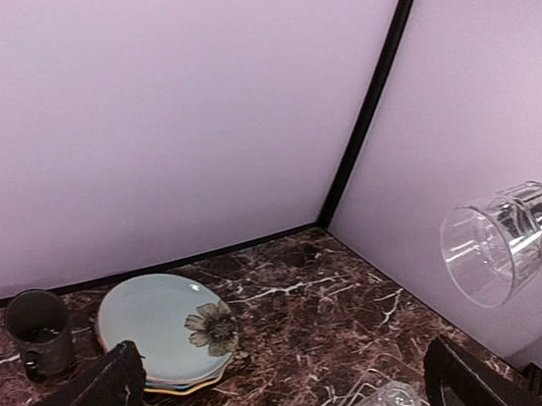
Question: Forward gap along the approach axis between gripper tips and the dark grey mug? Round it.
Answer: Estimated 0.19 m.

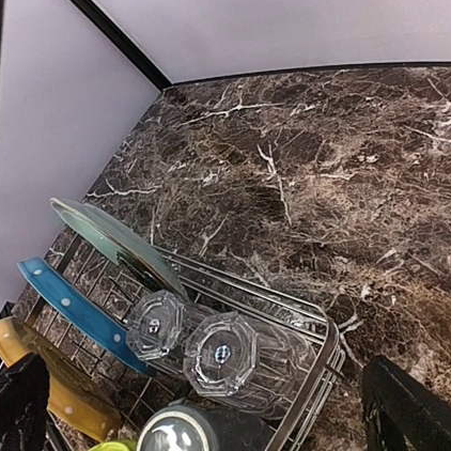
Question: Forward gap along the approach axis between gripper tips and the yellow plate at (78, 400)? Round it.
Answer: Estimated 0.12 m.

